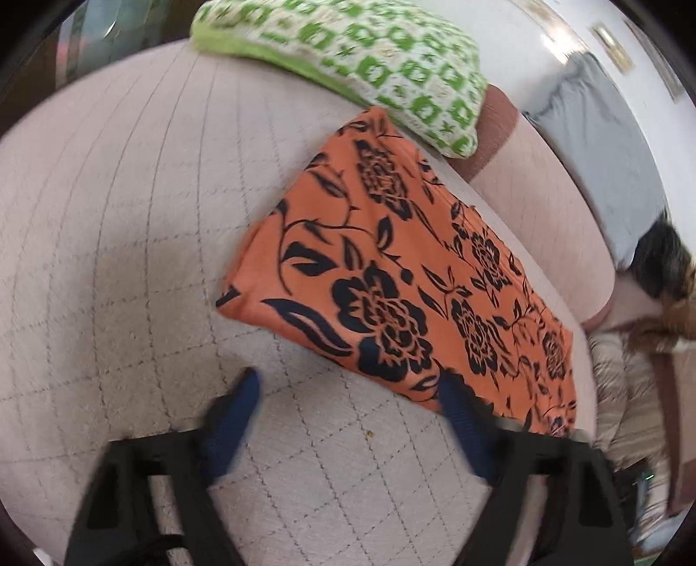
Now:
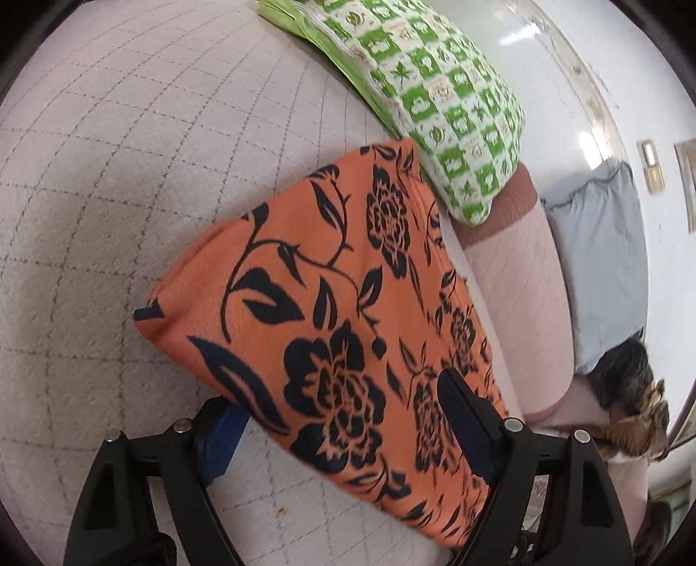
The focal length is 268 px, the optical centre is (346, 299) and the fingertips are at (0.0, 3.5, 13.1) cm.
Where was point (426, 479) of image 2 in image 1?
[487, 381]
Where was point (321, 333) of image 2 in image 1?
[354, 273]
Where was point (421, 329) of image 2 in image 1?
[442, 256]
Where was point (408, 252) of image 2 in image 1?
[409, 198]
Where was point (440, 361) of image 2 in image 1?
[470, 280]
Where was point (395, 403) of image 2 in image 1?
[435, 316]
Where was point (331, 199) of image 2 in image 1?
[329, 178]
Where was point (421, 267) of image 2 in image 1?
[426, 207]
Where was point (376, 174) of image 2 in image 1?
[358, 146]
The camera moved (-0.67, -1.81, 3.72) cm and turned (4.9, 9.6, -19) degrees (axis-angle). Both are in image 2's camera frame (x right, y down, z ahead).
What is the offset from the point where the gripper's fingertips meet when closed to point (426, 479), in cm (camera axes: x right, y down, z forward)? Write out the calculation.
In image 1: (487, 381)
Lens distortion: too large to triangulate
Depth ≈ 14.9 cm
Right of the camera ≈ 5.6 cm
Down from the camera ≈ 12.5 cm
From the fingertips = (right, down, depth) - fingertips = (5.6, 12.5, 14.9) - (0.0, 3.5, 13.1) = (5.6, 9.0, 1.8) cm
Is that point where the fingertips would close? no
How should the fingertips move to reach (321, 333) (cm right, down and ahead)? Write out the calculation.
In image 1: (354, 273)
Lens distortion: small
Corrected for the turn = (354, 273) rotated by (-4.9, -9.6, 19) degrees = (314, 292)
Shift in y = 292 - 333 = -41 px
Pixels from centre = 292 - 299 = -7 px
Depth = (focal length · move down - pixels from centre · move ahead) / shift = (268 · (-1.81) - (-7) · 3.72) / (-41) = (-485.08 - (-26.04)) / (-41) = -459.04 / (-41) = 11.2 cm
Right of the camera = (x - centre x) · depth / focal length = (321 - 346) · 11.2 / 268 = -1.0 cm
Down from the camera = (y - centre y) · depth / focal length = (333 - 299) · 11.2 / 268 = 1.4 cm
From the fingertips = (right, down, depth) - fingertips = (-1.0, 1.4, 11.2) - (0.0, 3.5, 13.1) = (-1.0, -2.1, -1.9) cm
Is that point where the fingertips would close? no
